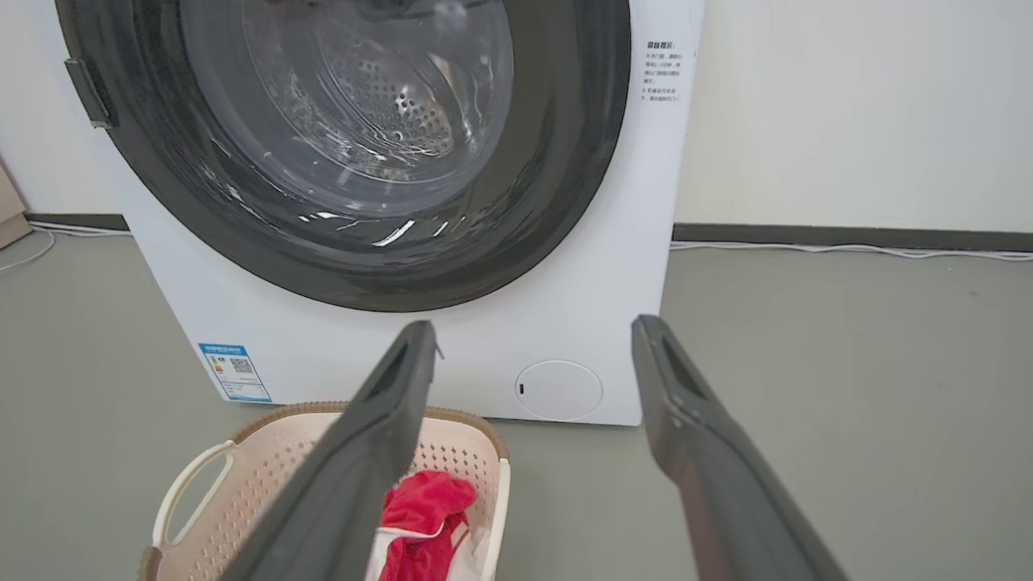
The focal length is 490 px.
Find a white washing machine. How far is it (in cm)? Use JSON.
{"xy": [382, 67], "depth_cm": 49.5}
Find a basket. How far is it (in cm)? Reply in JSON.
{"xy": [461, 449], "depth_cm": 55.1}
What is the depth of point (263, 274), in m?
0.552
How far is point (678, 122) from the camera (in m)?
0.457
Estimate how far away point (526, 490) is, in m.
0.628
